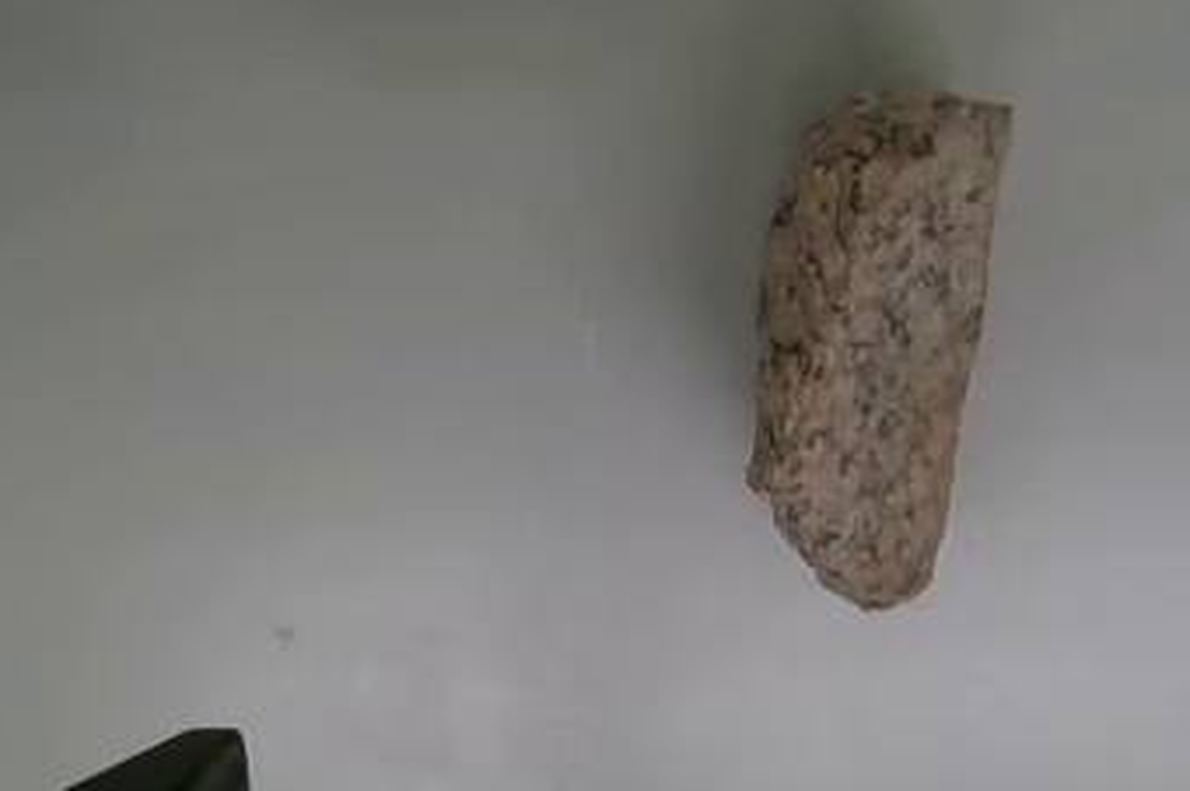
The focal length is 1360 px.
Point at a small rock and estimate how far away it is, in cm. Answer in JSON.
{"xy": [876, 267], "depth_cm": 13.9}
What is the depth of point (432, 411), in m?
0.19
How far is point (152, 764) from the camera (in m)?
0.10
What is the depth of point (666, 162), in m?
0.18
